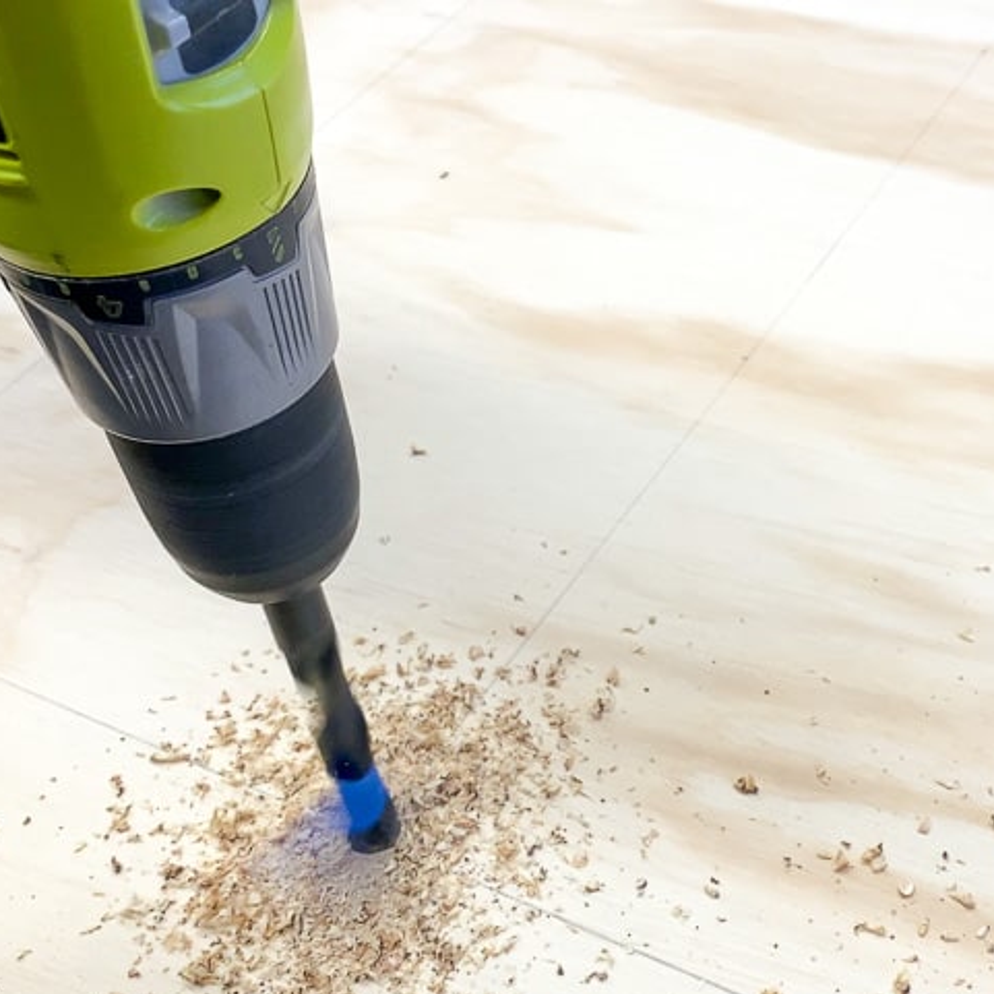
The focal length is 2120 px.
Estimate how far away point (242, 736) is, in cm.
49.1
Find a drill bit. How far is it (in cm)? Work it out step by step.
Position in the image: (337, 718)
Edges: (294, 598), (383, 850)
Size in pixels = √((383 - 294)² + (850 - 598)²) = 267 px
Real size ≈ 5.5 cm
Distance = focal length · real size / size in pixels = 2120 · 5.5 / 267 = 43.7 cm
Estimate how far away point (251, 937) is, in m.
0.454
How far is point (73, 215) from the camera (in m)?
0.337
